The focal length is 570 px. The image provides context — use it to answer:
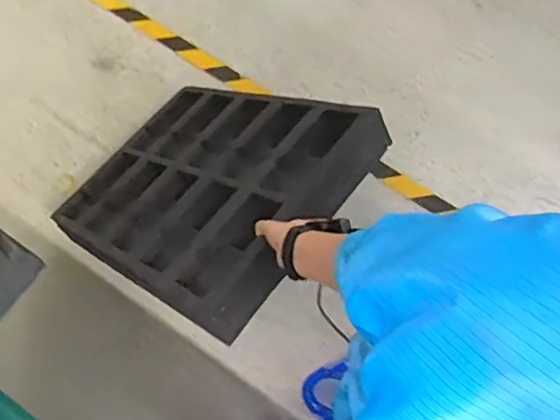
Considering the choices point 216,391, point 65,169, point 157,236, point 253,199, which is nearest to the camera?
point 253,199

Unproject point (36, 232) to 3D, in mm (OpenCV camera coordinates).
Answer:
(-543, 51, 1260)

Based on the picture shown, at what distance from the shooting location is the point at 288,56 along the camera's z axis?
4.513 feet

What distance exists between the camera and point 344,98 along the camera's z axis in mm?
1393

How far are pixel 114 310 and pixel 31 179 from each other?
0.373 m

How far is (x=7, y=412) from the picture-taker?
497 mm

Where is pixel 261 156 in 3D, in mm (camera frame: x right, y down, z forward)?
(-34, -96, 1001)

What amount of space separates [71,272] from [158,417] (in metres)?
0.362

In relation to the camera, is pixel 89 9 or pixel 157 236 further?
pixel 89 9

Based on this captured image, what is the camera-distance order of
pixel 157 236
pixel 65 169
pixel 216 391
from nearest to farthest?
1. pixel 157 236
2. pixel 216 391
3. pixel 65 169

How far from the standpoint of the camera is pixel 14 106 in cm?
139.3

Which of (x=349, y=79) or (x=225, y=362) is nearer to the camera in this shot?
(x=225, y=362)

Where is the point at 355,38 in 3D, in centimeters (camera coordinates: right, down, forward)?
(18.1, -41.3, 136.3)

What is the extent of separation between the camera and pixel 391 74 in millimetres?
1352

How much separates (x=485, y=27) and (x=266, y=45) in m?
0.575

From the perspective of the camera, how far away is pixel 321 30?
1370 millimetres

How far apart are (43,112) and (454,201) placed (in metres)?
0.997

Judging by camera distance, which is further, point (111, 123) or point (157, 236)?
point (111, 123)

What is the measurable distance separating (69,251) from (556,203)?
1.084 metres

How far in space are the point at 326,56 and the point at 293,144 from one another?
1.695 ft

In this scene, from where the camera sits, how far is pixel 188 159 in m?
1.076

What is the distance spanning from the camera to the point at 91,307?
1198 mm

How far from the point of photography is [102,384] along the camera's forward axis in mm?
1149
